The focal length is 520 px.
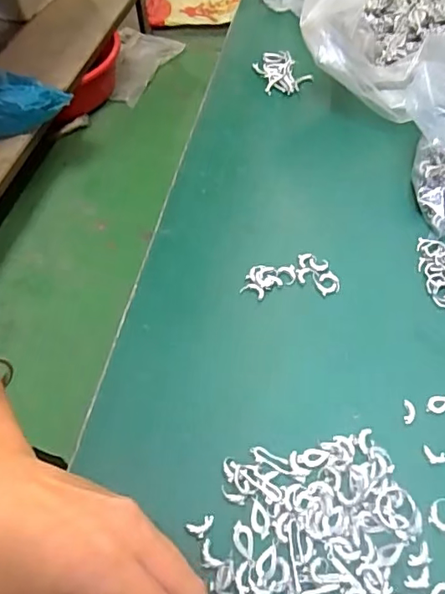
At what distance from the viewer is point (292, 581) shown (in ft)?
0.916

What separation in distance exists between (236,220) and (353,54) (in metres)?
0.186

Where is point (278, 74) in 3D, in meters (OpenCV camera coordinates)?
(0.056, -0.226, 0.491)

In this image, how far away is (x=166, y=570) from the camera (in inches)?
9.30

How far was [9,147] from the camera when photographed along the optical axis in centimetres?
115.1

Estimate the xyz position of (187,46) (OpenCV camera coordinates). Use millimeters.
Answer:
(-126, -889, 1724)

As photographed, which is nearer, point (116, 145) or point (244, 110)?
point (244, 110)

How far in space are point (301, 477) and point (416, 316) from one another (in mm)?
134

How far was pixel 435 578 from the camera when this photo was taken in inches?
10.94

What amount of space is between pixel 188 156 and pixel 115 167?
106.5 centimetres

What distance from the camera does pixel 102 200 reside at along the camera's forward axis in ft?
4.577

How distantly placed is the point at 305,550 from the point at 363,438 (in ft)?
0.216

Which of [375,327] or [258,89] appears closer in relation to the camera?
[375,327]

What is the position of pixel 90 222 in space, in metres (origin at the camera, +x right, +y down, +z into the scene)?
(-0.339, -0.202, 1.359)

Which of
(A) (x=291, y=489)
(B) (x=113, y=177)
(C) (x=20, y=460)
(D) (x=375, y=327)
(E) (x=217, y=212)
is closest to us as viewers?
(C) (x=20, y=460)

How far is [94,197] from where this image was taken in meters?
1.395

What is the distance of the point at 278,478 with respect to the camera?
11.92 inches

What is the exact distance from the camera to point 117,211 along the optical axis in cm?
138.4

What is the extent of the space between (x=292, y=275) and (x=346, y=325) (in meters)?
0.052

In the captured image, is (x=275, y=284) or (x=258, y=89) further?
(x=258, y=89)

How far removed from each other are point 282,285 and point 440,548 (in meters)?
0.176

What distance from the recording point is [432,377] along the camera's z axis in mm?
330

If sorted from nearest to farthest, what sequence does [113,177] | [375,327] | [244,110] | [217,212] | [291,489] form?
[291,489] < [375,327] < [217,212] < [244,110] < [113,177]
